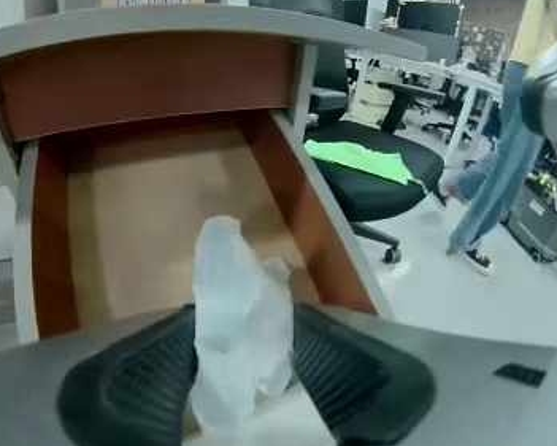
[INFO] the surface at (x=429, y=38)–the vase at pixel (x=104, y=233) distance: Not in frame
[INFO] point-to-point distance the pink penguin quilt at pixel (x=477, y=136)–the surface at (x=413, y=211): Not in this picture
